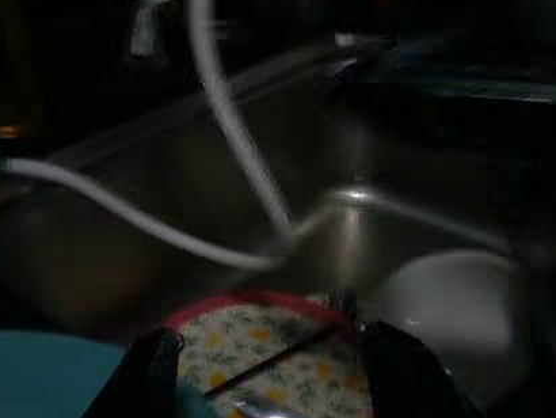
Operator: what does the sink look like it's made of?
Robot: stainless steel
Operator: What's the spatial distance between the floral plate located at (273, 384) and the surface at (48, 220)? Measure in centimeters. No need to be exact.
Robot: 23 centimetres.
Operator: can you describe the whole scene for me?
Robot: it's a dark, blurry view into a metal sink. a white hose or cable loops down into it, and there's a rounded white dish on the right. at the bottom, dark gripper fingers sit in front of a round floral item with a red edge, next to something teal.
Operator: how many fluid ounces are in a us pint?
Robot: there are 16 us fluid ounces in a us pint.
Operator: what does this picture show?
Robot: a dimly lit metal sink with a white tube-like thing and a white dish in it, plus a red-rimmed floral item near a gripper.
